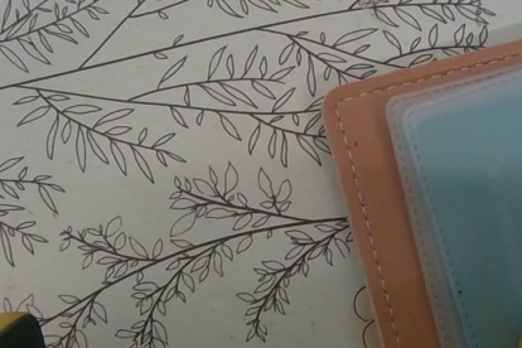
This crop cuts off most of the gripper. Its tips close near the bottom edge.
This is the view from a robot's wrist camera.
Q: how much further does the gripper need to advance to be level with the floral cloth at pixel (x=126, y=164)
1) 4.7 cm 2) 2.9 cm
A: 2) 2.9 cm
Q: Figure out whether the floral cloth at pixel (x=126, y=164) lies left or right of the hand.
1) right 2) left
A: 2) left
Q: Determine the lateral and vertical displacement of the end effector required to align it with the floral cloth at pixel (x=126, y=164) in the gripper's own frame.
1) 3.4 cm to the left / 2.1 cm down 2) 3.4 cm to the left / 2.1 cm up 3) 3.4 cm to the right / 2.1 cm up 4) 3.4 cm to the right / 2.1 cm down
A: 2) 3.4 cm to the left / 2.1 cm up
